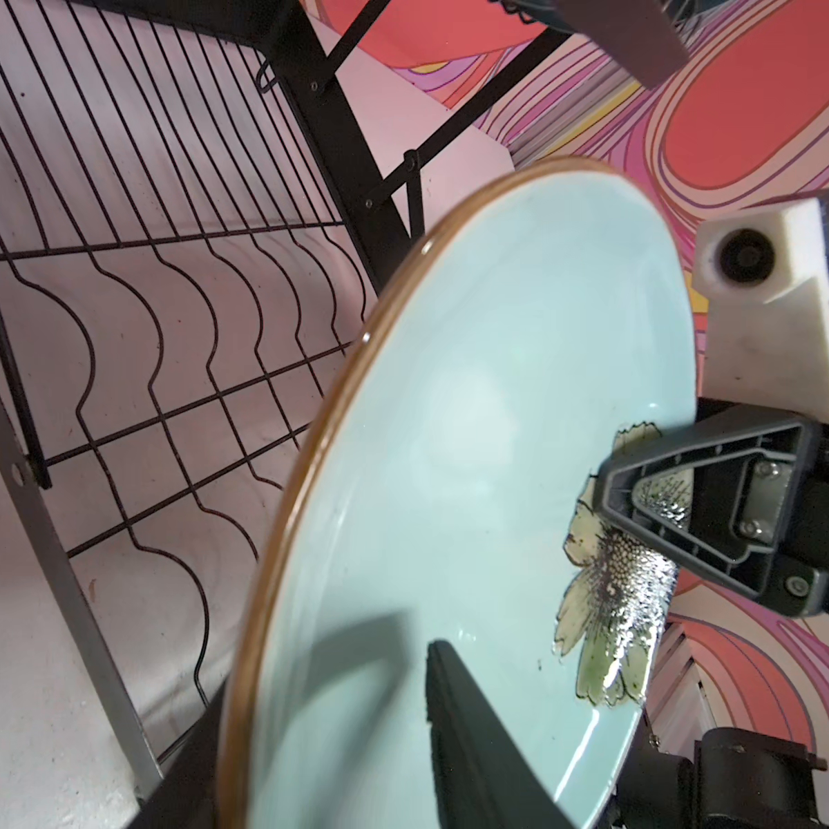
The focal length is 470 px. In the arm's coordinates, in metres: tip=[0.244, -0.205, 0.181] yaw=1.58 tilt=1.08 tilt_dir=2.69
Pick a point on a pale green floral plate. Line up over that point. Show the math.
Pale green floral plate: at (470, 430)
Going straight down, the gripper lands at: (343, 675)
Error right in the image ≈ 0.012 m
Error up in the image ≈ 0.045 m
Image right, in the arm's axes = (cos(yaw), sin(yaw)) = (cos(1.58), sin(1.58)) = (-0.009, 1.000)
Image up, in the arm's axes = (-sin(yaw), cos(yaw)) = (-1.000, -0.009)
Move = error right × image right + error up × image up = 0.012 × (-0.009, 1.000) + 0.045 × (-1.000, -0.009) = (-0.045, 0.012) m
Target = tip + move = (0.244, -0.205) + (-0.045, 0.012) = (0.199, -0.193) m
Distance to move = √((-0.045)² + 0.012²) = 0.047 m
Lined up before the move (within 0.02 m)? 0.047 ≥ 0.02, so no
